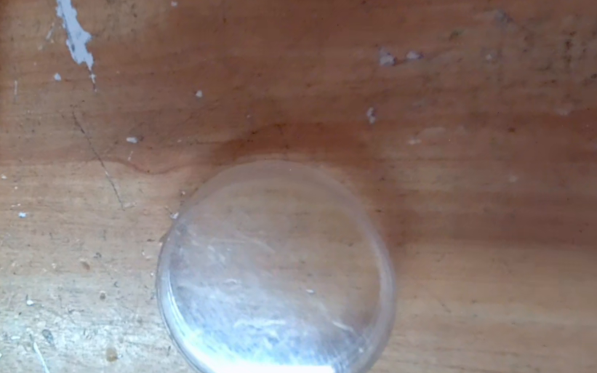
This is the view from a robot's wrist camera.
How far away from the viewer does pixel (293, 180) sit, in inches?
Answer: 6.0 inches
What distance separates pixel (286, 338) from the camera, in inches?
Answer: 5.8 inches
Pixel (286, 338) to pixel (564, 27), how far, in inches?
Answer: 3.9 inches
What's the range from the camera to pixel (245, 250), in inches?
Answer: 6.0 inches
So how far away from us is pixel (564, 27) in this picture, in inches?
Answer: 5.8 inches
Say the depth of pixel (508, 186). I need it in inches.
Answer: 6.1 inches
